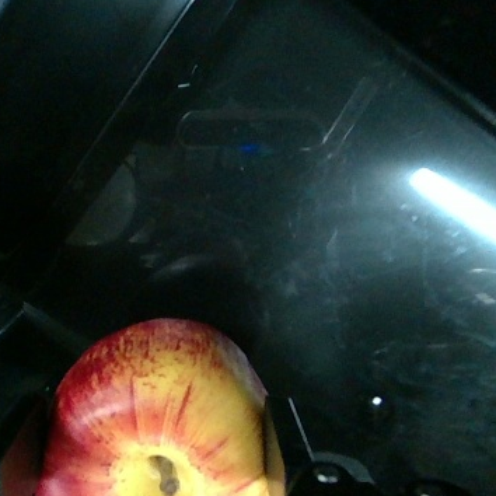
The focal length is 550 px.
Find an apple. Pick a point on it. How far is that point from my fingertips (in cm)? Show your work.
Where the fingertips would meet: at (154, 445), depth: about 16.4 cm
Apple: at (153, 482), depth: about 14.5 cm
Ahead = object depth - fingertip depth = 14.5 - 16.4 = -1.9 cm
Right of the fingertips: about 0.1 cm
Down from the fingertips: about 0.3 cm
Total distance = sqrt(ahead^2 + right^2 + down^2) = sqrt((-1.9)^2 + 0.1^2 + 0.3^2) = 1.9 cm
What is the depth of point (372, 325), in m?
0.207
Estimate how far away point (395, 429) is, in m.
0.214
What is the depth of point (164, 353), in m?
0.154
